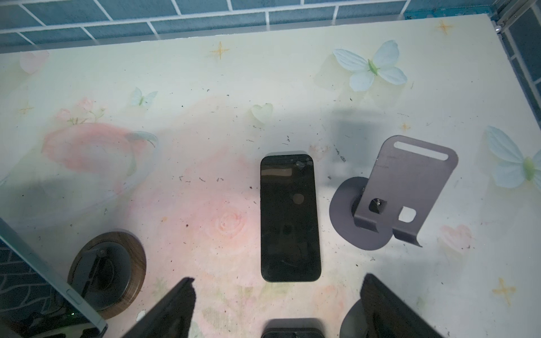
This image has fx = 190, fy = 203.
Prompt: Turning the camera which way, right or left, would succeed in moving the bent stand located at (409, 187) toward the centre of the frame? Format: JSON
Response: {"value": "right"}

Prompt: Suppose the picture is shown in a mirror. Does the bent stand located at (409, 187) then appear on the left? Format: JSON
Response: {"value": "yes"}

